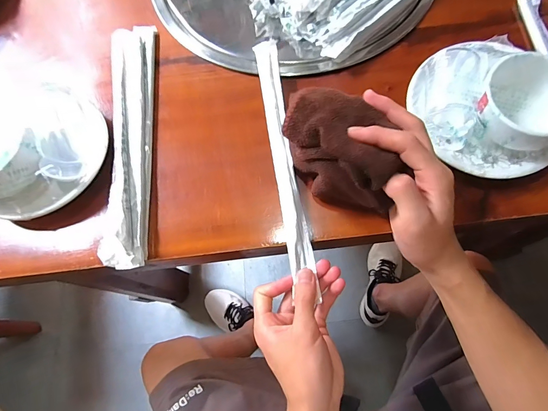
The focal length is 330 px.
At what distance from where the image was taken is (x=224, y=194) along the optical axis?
1.188 feet

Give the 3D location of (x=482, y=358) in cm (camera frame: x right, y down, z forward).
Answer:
(18.6, 13.6, 26.5)

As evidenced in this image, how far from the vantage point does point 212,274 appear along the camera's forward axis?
1067mm

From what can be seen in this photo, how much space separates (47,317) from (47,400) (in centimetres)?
23.9

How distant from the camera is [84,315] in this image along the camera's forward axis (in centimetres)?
105.2

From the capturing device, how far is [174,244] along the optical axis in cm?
34.3

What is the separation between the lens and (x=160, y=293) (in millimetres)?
871

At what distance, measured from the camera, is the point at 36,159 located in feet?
1.16

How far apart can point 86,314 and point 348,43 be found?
1071 mm

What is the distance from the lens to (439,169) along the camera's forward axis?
9.74 inches

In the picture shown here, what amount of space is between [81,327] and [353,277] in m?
0.84

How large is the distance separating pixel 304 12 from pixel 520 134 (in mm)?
269

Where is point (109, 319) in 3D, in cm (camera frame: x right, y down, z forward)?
(-49.7, 35.3, 104.5)

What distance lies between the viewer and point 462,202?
31.7 centimetres

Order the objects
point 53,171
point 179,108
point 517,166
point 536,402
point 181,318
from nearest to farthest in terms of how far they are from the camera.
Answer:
point 536,402, point 517,166, point 53,171, point 179,108, point 181,318

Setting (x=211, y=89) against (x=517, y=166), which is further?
(x=211, y=89)

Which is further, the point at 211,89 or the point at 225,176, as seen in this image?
the point at 211,89

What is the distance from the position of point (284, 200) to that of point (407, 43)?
0.814 feet

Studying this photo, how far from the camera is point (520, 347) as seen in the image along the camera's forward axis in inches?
9.72

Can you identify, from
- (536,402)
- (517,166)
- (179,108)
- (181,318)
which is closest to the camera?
(536,402)

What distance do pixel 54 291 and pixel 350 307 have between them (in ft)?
2.99

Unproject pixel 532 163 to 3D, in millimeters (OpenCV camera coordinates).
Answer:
(255, -41, 301)
